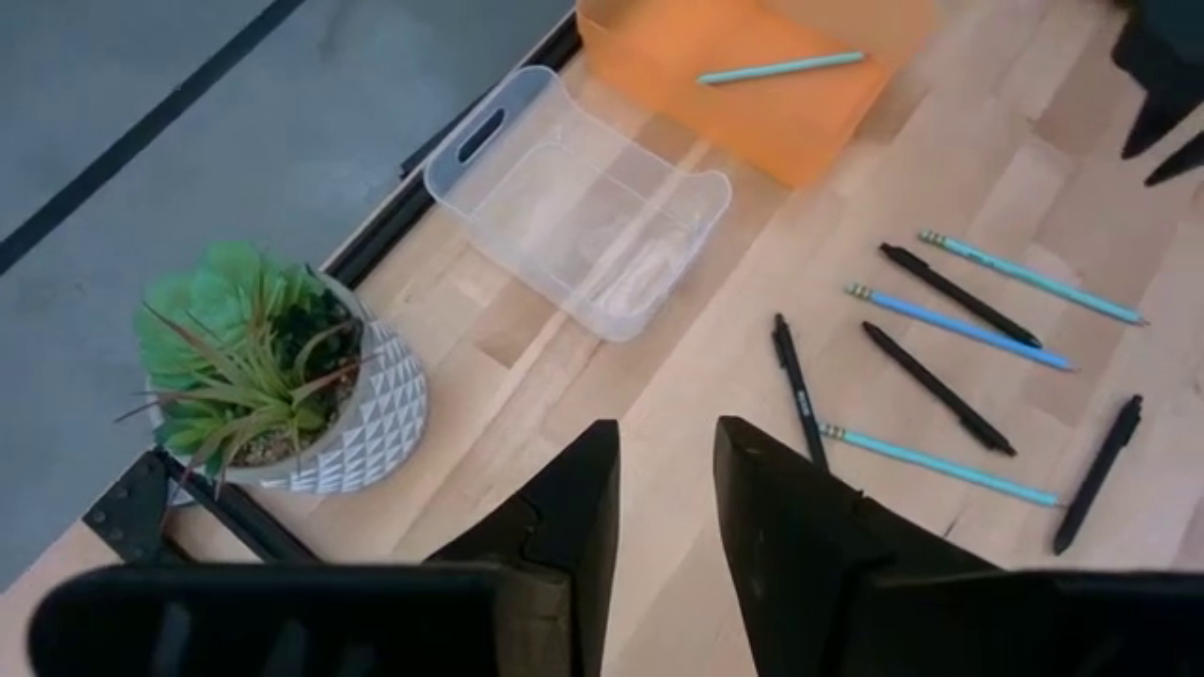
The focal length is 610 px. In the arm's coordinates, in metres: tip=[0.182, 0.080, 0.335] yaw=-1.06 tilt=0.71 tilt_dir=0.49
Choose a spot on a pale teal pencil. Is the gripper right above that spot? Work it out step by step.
Pale teal pencil: pixel (896, 452)
Going straight down, the gripper lands at: (614, 543)
Gap right in the image ≈ 0.211 m
Gap up in the image ≈ 0.064 m
Image right, in the arm's axes = (cos(yaw), sin(yaw)) = (cos(-1.06), sin(-1.06)) = (0.489, -0.872)
Image up, in the arm's axes = (-sin(yaw), cos(yaw)) = (0.872, 0.489)
Move = gap right × image right + gap up × image up = 0.211 × (0.489, -0.872) + 0.064 × (0.872, 0.489) = (0.159, -0.153) m
Goal = tip + move = (0.182, 0.080) + (0.159, -0.153) = (0.341, -0.073) m
Length of the move = √(0.159² + (-0.153)²) = 0.221 m
Lined up (within 0.02 m)? 0.221 ≥ 0.02, so no
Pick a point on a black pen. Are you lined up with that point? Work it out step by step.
Black pen: pixel (981, 429)
Going straight down, the gripper lands at: (614, 543)
Gap right in the image ≈ 0.276 m
Gap up in the image ≈ 0.080 m
Image right, in the arm's axes = (cos(yaw), sin(yaw)) = (cos(-1.06), sin(-1.06)) = (0.489, -0.872)
Image up, in the arm's axes = (-sin(yaw), cos(yaw)) = (0.872, 0.489)
Move = gap right × image right + gap up × image up = 0.276 × (0.489, -0.872) + 0.080 × (0.872, 0.489) = (0.205, -0.202) m
Goal = tip + move = (0.182, 0.080) + (0.205, -0.202) = (0.387, -0.122) m
Length of the move = √(0.205² + (-0.202)²) = 0.288 m
Lined up (within 0.02 m)? 0.288 ≥ 0.02, so no
